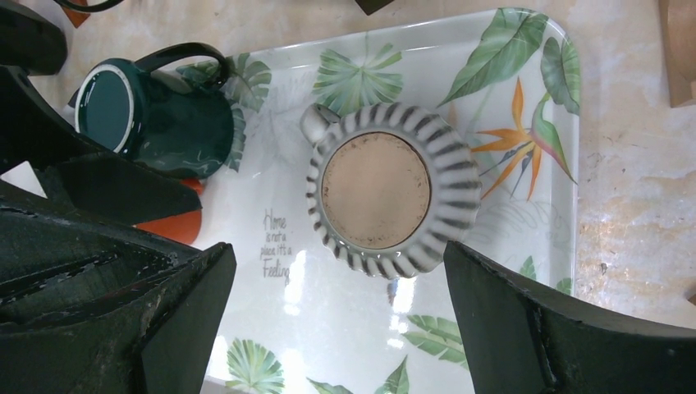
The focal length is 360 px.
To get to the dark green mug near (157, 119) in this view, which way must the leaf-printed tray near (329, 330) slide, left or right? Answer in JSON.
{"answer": "left"}

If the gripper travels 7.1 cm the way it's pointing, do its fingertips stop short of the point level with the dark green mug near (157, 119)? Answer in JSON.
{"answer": true}

